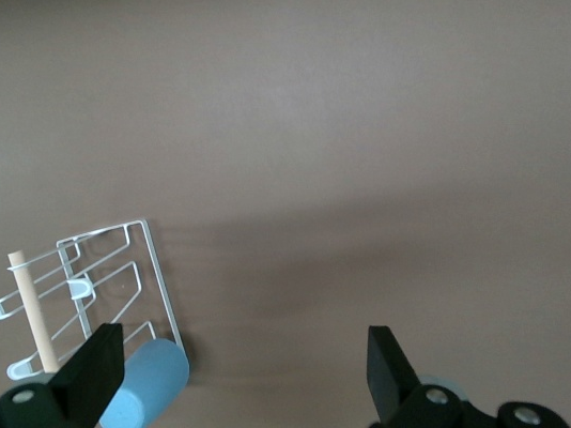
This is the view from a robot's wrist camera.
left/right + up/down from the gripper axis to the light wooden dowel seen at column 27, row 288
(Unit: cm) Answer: left by 23.8 / down by 7.2
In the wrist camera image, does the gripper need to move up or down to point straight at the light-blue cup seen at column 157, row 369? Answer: down
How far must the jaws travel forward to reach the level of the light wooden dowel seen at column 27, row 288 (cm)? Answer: 24.2
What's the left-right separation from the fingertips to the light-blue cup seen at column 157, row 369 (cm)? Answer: left by 12.8
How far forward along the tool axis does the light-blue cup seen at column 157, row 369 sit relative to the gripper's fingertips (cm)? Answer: 30.7
